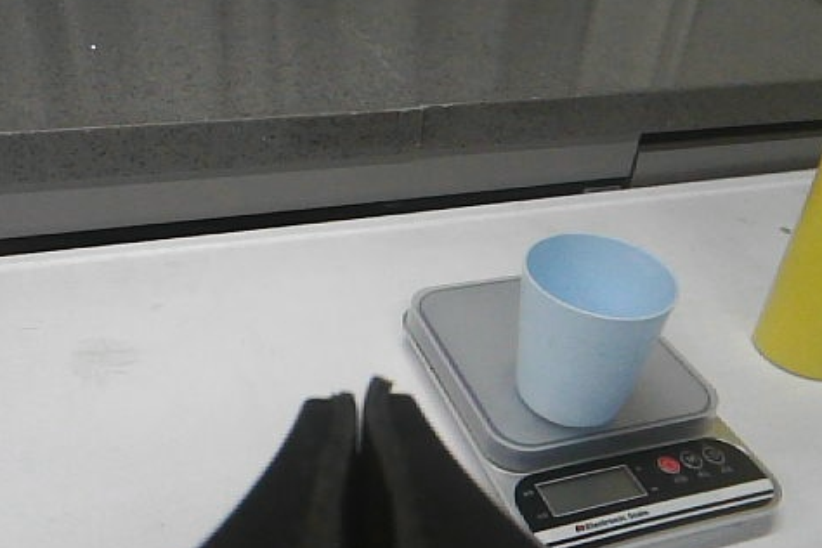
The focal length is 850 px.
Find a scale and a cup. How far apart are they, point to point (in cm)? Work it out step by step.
Scale: pixel (658, 484), depth ≈ 44.5 cm
Cup: pixel (595, 293), depth ≈ 46.6 cm
Difference in the image plane ≈ 10.2 cm
Depth difference = 46.6 - 44.5 = 2.1 cm
Straight-line distance = √(difference in the image plane² + depth difference²) = √(10.2² + 2.1²) = 10.4 cm
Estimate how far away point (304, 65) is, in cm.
71.1
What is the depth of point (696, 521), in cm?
42.8
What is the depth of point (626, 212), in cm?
73.5
